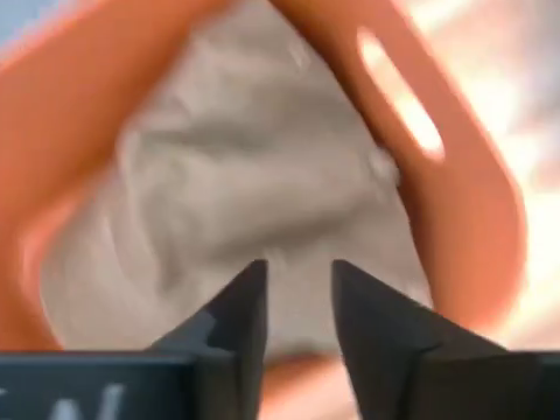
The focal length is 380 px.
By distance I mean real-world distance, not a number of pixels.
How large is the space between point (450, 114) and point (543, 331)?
0.615ft

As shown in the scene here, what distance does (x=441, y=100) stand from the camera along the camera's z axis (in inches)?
5.84

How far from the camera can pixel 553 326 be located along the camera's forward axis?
0.250 meters

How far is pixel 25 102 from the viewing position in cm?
17.2

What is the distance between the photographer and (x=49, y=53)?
0.159 metres

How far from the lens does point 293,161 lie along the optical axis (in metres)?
0.220

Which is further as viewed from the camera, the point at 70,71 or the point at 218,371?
the point at 70,71

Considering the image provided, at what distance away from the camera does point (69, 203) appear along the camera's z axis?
252 millimetres

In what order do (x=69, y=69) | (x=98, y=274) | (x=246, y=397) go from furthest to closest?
1. (x=98, y=274)
2. (x=69, y=69)
3. (x=246, y=397)

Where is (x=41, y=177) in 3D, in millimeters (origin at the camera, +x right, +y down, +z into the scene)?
(-146, -20, 225)

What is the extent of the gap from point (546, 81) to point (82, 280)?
1.073ft

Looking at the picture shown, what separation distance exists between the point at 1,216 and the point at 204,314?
0.735 ft

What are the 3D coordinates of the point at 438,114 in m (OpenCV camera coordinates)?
(0.064, -0.039, 0.155)

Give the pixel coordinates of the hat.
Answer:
[239,200]

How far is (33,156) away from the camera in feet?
0.677

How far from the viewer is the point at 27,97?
171 mm

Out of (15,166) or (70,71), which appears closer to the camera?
(70,71)

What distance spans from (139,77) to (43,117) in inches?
2.10
